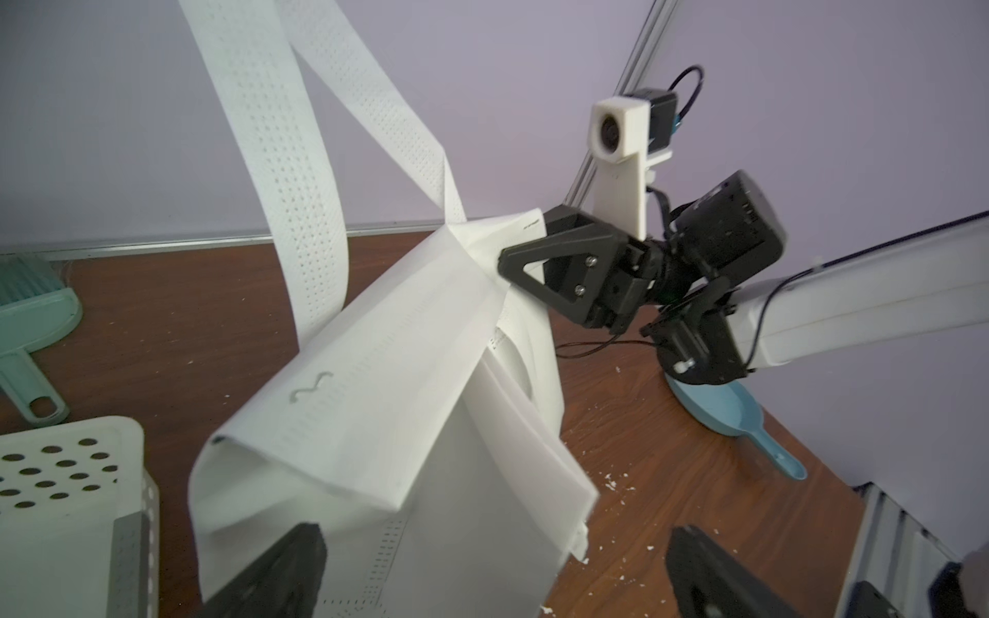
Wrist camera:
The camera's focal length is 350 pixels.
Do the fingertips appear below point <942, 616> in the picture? no
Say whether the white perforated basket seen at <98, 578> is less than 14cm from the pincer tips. no
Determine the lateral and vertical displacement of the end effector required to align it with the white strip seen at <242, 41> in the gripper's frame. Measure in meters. left 0.069, then up 0.112
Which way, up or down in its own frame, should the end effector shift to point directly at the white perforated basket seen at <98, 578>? down
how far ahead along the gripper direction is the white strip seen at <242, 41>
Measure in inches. 2.2
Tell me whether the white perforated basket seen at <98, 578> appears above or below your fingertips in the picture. below
